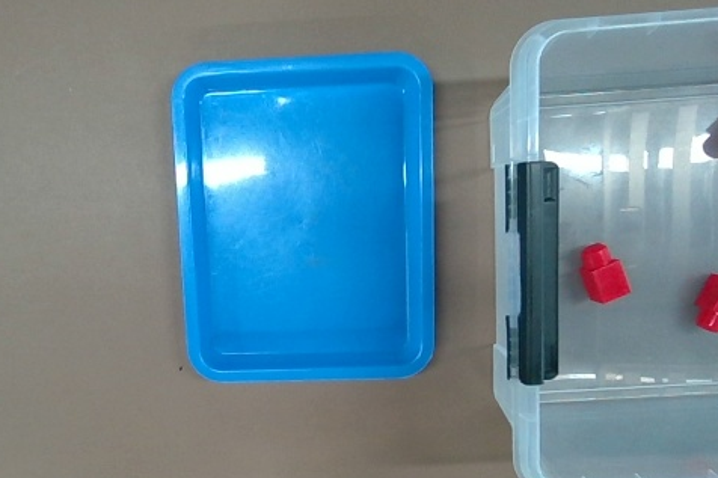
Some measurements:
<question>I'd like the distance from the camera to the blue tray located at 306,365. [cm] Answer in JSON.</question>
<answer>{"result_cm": 64.4}</answer>
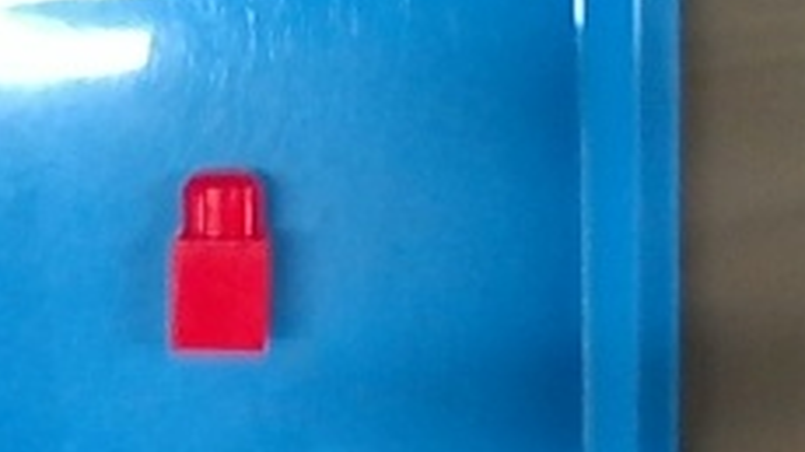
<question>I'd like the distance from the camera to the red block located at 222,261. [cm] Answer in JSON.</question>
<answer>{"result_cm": 44.1}</answer>
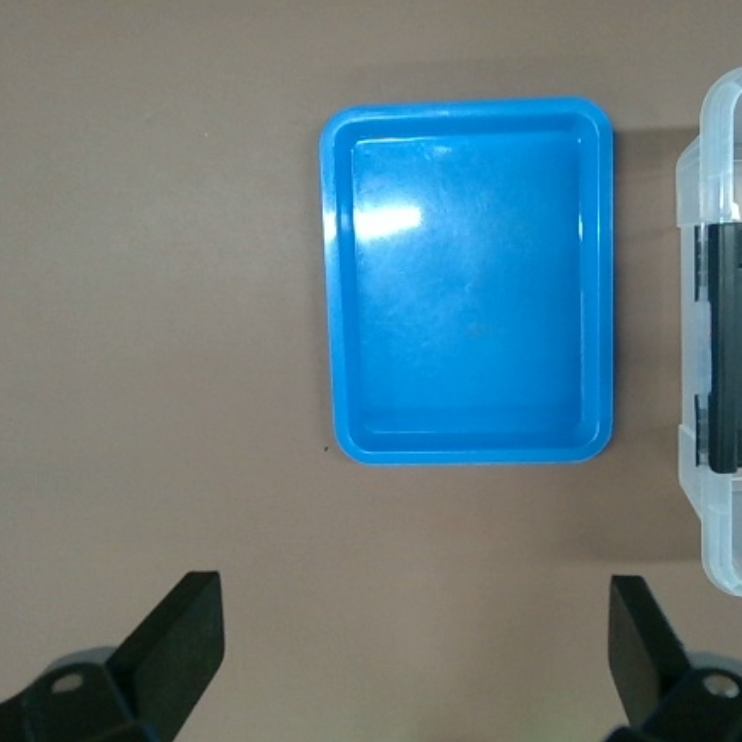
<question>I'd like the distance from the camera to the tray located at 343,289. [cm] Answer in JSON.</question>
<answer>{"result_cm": 62.5}</answer>
